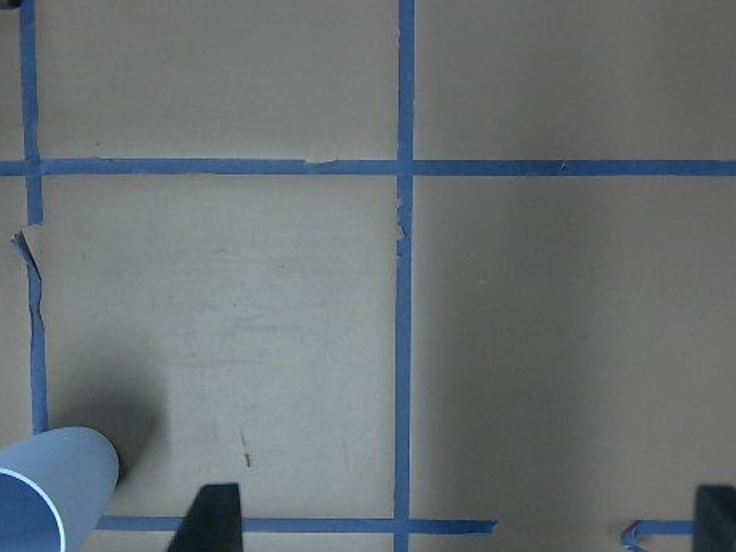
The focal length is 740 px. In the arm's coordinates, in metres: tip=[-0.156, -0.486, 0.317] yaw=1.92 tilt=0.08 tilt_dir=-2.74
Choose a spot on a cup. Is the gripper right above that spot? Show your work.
Cup: at (7, 520)
Going straight down, the gripper lands at: (430, 307)
Gap right in the image ≈ -0.260 m
Gap up in the image ≈ -0.119 m
Image right, in the arm's axes = (cos(yaw), sin(yaw)) = (cos(1.92), sin(1.92)) = (-0.342, 0.940)
Image up, in the arm's axes = (-sin(yaw), cos(yaw)) = (-0.940, -0.342)
Move = gap right * image right + gap up * image up = -0.260 * (-0.342, 0.940) + (-0.119) * (-0.940, -0.342) = (0.201, -0.204) m
Target = tip + move = (-0.156, -0.486) + (0.201, -0.204) = (0.045, -0.690) m
Length of the move = sqrt(0.201^2 + (-0.204)^2) = 0.286 m
Lined up (within 0.02 m)? 0.286 >= 0.02, so no
